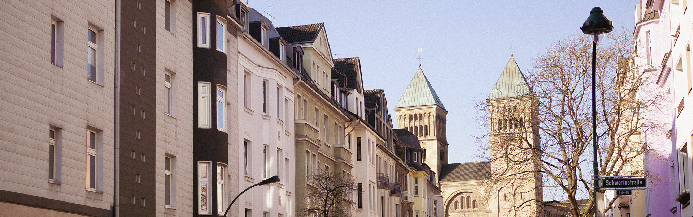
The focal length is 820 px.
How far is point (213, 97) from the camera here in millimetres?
25203

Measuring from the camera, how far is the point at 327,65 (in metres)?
43.7

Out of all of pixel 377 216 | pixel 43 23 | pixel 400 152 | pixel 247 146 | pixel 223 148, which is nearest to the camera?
pixel 43 23

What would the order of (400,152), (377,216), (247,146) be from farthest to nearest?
(400,152)
(377,216)
(247,146)

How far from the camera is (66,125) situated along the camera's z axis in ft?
57.4

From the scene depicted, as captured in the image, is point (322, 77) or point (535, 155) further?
point (322, 77)

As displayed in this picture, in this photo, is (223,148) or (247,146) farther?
(247,146)

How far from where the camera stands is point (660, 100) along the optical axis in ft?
95.5

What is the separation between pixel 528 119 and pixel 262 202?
10.2 meters

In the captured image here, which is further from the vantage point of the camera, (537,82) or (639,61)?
(639,61)

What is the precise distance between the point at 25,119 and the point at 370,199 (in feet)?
116

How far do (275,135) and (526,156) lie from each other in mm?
9678

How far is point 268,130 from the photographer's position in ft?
104

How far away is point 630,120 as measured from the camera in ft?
92.8

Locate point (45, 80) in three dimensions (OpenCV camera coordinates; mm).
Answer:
(-6178, -581, 16766)

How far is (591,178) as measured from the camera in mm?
28234

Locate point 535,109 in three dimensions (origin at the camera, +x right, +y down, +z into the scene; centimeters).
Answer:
(686, 3, 2969)

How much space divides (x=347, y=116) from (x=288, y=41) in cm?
626

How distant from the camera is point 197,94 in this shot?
2461 centimetres

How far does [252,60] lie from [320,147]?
9.01 m

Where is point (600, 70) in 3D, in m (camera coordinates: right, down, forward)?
(8.94, -1.34, 28.83)

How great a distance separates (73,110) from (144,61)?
3712 mm

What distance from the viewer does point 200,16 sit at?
2534cm
